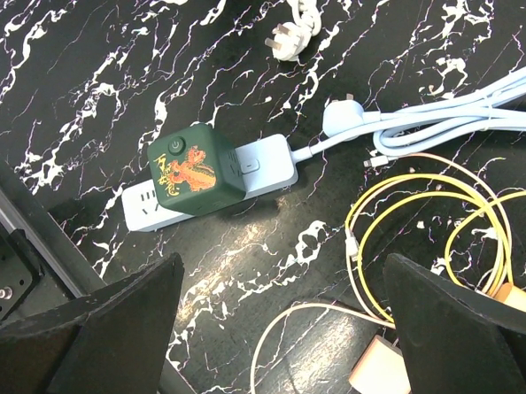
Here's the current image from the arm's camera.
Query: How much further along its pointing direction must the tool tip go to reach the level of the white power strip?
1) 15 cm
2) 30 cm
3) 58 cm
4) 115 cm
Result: 1
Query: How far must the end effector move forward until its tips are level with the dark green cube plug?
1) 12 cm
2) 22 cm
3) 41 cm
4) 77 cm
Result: 1
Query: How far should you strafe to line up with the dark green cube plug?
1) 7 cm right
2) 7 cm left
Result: 2
